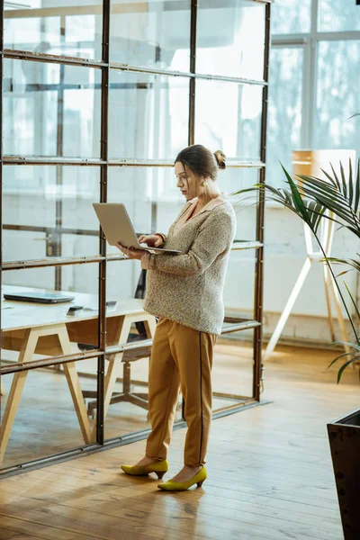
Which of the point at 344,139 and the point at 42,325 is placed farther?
the point at 344,139

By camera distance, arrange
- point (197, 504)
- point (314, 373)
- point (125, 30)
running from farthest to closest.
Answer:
point (314, 373)
point (125, 30)
point (197, 504)

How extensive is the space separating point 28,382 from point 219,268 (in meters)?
0.95

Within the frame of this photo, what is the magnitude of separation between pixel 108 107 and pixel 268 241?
4.34 metres

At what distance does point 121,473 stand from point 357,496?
5.17 ft

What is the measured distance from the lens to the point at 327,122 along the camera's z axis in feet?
31.0

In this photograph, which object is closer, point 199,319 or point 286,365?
point 199,319

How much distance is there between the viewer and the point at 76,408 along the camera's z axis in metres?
5.56

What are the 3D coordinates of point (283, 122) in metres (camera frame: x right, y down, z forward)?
(0.83, -1.17, 9.70)

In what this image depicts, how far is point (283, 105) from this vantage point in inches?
381

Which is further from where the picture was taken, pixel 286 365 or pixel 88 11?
pixel 286 365

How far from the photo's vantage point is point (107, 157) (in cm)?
547

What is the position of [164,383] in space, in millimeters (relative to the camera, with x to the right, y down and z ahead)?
(-65, 467, 5003)

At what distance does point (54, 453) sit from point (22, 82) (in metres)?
1.63

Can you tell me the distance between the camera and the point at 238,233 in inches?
260

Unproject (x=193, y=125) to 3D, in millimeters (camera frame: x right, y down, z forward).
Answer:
(65, -722, 6101)

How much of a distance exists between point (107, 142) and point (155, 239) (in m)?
0.68

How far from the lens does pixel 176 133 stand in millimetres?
6034

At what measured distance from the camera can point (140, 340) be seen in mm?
5886

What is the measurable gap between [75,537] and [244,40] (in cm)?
321

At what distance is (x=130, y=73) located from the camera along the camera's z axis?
5.62 m

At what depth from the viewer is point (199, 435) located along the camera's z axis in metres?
4.88

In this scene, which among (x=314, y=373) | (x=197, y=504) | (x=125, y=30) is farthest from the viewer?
(x=314, y=373)
